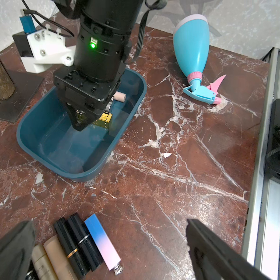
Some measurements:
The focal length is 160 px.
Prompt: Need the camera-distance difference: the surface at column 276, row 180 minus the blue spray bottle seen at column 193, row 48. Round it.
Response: -0.08 m

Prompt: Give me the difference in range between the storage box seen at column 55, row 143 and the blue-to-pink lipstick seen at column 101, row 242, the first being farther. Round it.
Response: 0.07 m

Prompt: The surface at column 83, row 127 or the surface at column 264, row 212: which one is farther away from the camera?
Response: the surface at column 264, row 212

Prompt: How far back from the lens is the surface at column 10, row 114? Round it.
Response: 0.31 m

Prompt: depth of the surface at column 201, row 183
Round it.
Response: 0.31 m

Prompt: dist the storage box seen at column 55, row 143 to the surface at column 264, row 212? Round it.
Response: 0.39 m

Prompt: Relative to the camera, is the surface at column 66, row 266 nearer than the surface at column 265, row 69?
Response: yes

